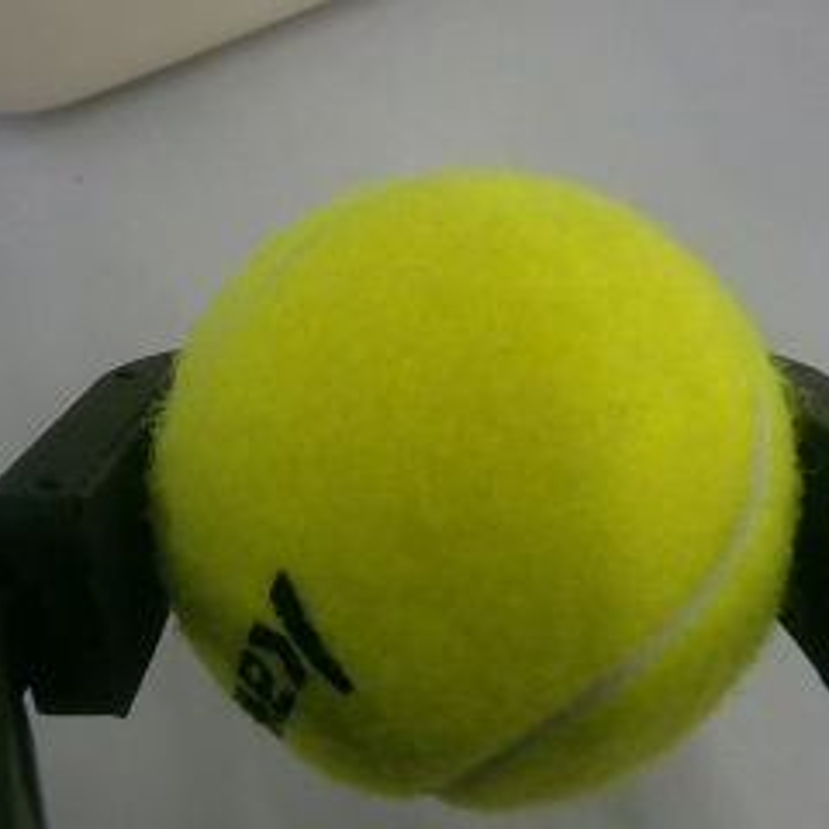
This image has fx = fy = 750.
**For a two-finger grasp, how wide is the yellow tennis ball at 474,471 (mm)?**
~63 millimeters

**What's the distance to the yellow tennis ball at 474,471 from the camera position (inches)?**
~2.5 inches

